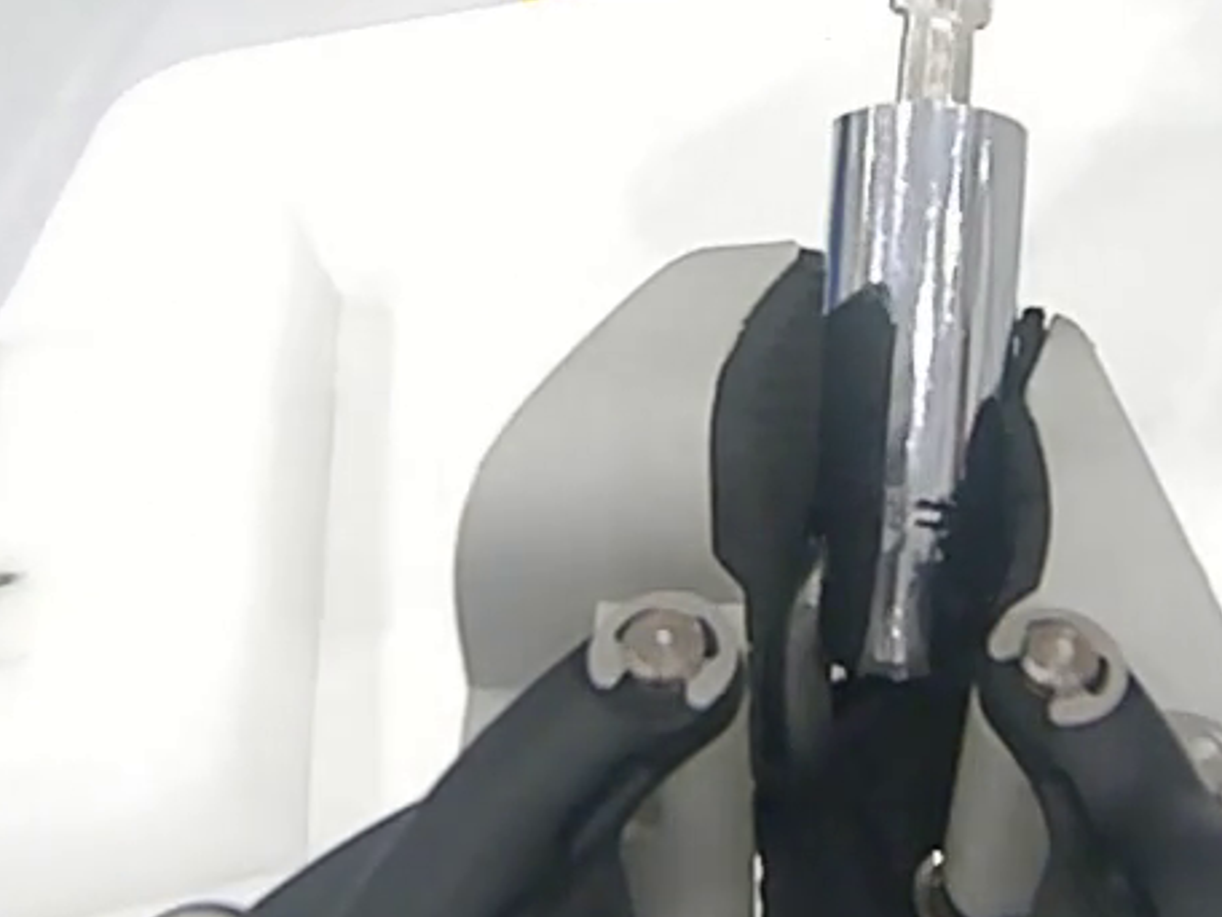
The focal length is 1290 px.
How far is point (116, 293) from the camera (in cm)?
54.6
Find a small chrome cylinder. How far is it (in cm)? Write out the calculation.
Position in the image: (920, 178)
Edge pixels: (900, 677), (932, 101)
Apparent size = √((932 − 900)² + (677 − 101)²) = 577 px
Real size ≈ 5.0 cm
Distance from the camera = focal length × real size ÷ apparent size = 1290 × 5.0 ÷ 577 = 11.2 cm
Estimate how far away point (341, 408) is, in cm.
48.3
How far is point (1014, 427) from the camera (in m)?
0.109
